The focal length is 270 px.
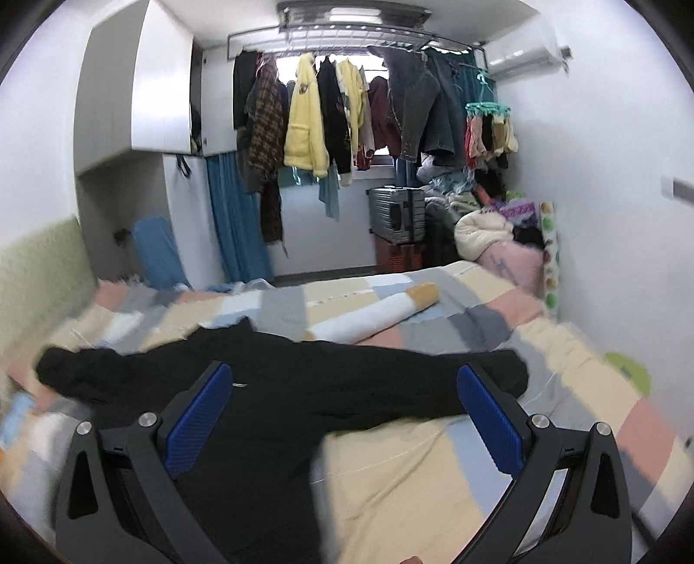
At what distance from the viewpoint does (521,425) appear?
0.206ft

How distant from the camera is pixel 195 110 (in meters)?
1.53

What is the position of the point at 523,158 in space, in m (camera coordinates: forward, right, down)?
(1.464, 1.319, -0.939)

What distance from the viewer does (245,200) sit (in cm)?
206.4

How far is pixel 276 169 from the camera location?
3.875 ft

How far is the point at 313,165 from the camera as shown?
1.23m

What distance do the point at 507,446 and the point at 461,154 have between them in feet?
5.45

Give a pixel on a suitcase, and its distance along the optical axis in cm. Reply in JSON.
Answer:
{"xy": [397, 215], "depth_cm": 185.1}

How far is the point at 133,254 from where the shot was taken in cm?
134.8

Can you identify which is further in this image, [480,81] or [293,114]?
[480,81]

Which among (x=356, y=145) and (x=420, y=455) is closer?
(x=420, y=455)

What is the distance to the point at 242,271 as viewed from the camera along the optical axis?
228.8 cm

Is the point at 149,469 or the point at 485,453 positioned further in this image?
the point at 485,453

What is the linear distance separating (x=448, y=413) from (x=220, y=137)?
231.2cm

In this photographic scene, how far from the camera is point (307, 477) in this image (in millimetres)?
314

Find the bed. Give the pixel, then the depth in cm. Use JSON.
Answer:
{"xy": [434, 469], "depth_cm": 33.5}

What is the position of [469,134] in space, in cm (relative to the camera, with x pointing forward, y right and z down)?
(139.0, 82.1, -98.3)

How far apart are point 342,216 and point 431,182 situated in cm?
86.4

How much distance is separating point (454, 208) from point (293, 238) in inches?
55.81
